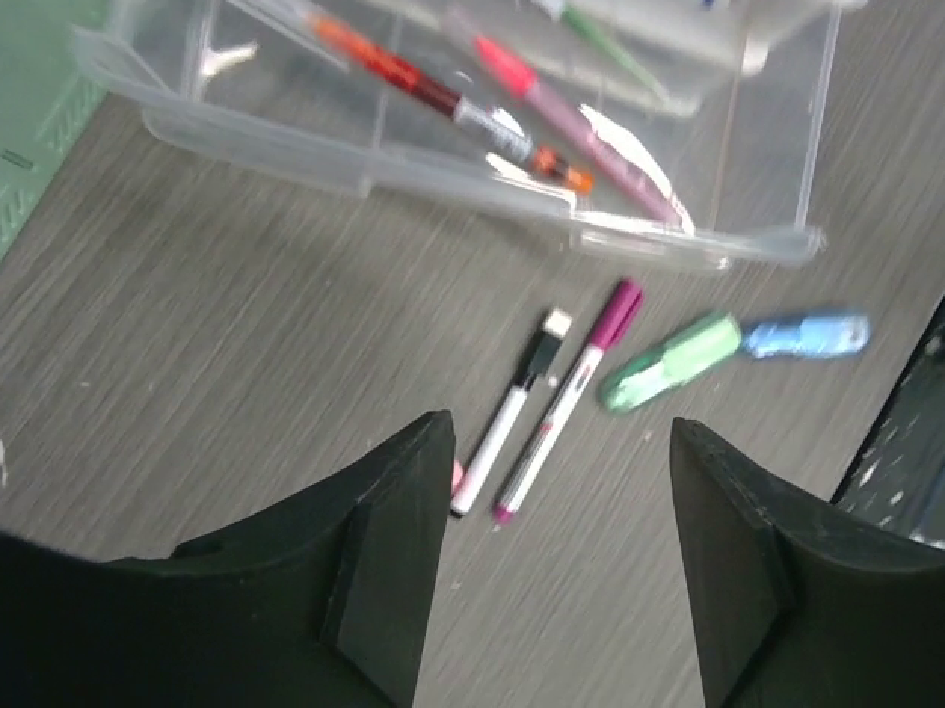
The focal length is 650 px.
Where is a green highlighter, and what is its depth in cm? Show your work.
Pixel: (701, 346)
Opposite edges: (605, 404), (737, 325)
Apparent size = √((737 − 605)² + (404 − 325)²) = 154 px
Real size ≈ 8.6 cm
Depth = focal length × real size / apparent size = 650 × 8.6 / 154 = 36.3 cm
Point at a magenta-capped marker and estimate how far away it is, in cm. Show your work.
Pixel: (625, 301)
Opposite edges: (599, 347), (636, 285)
Apparent size = √((636 − 599)² + (347 − 285)²) = 72 px
Real size ≈ 3.8 cm
Depth = focal length × real size / apparent size = 650 × 3.8 / 72 = 34.3 cm
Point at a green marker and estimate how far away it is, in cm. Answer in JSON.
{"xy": [621, 55], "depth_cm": 28.0}
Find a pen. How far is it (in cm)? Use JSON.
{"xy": [461, 27], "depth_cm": 30.7}
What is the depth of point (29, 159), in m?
0.246
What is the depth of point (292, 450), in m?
0.304
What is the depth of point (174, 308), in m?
0.287
